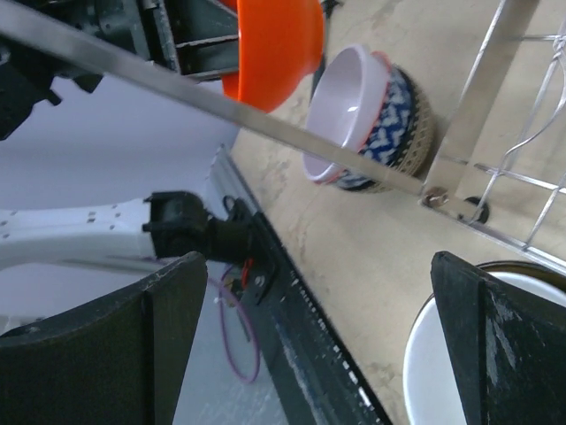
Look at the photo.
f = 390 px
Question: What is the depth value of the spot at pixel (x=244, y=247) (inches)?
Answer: 22.3 in.

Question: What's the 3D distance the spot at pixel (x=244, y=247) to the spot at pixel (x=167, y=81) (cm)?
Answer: 42.0 cm.

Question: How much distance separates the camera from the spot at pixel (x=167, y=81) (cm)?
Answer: 15.9 cm.

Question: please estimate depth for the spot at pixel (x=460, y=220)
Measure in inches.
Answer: 10.4 in.

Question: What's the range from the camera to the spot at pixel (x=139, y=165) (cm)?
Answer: 77.4 cm.

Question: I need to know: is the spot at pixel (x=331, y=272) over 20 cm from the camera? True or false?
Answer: True.

